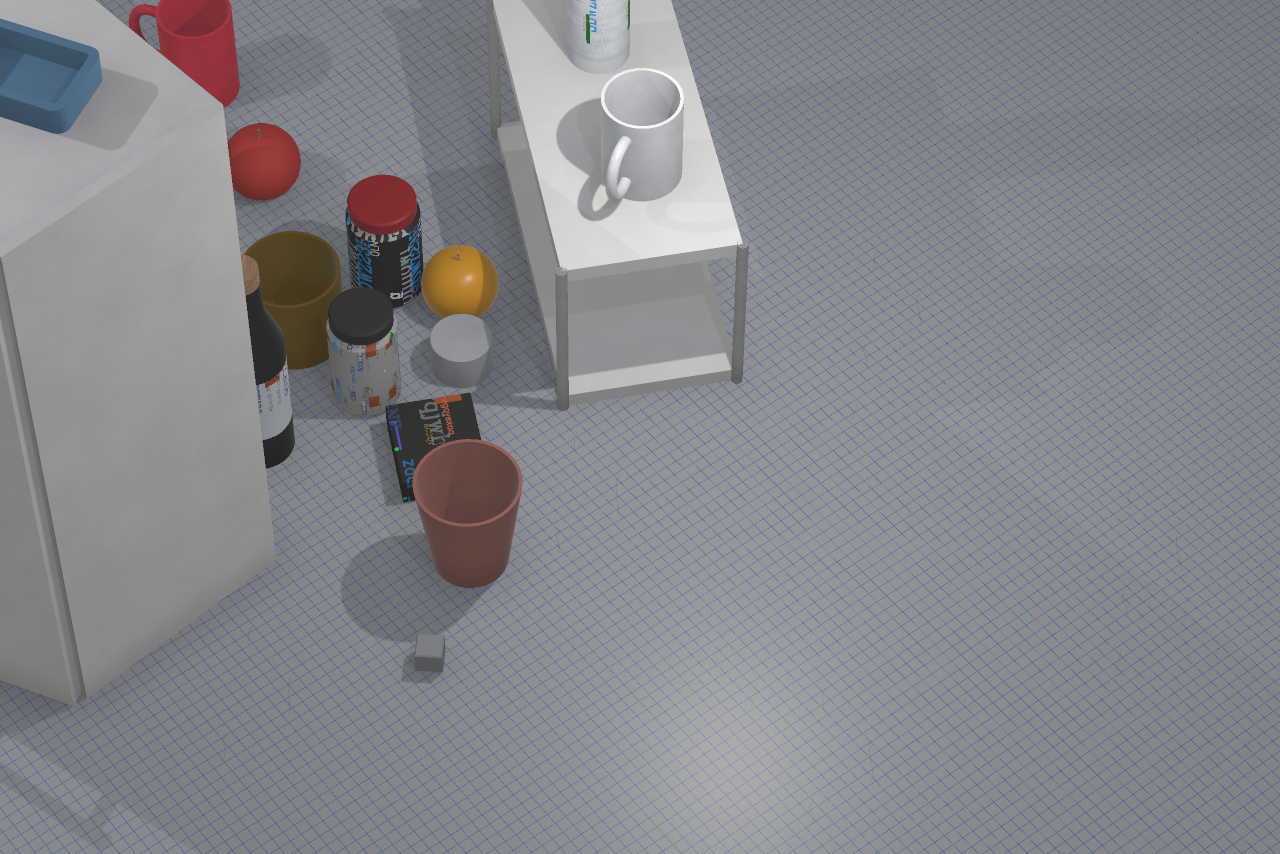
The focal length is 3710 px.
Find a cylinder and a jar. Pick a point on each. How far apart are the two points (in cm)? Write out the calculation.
Cylinder: at (461, 350), depth ≈ 323.9 cm
Jar: at (385, 238), depth ≈ 323.8 cm
Difference across the image ≈ 11.8 cm
Depth difference = 323.9 - 323.8 = 0.1 cm
Straight-line distance = √(difference across the image² + depth difference²) = √(11.8² + 0.1²) = 11.8 cm
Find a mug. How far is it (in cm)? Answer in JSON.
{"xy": [197, 42], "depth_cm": 338.8}
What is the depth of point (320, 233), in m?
3.372
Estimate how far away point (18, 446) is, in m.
2.776
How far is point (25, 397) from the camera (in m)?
2.748
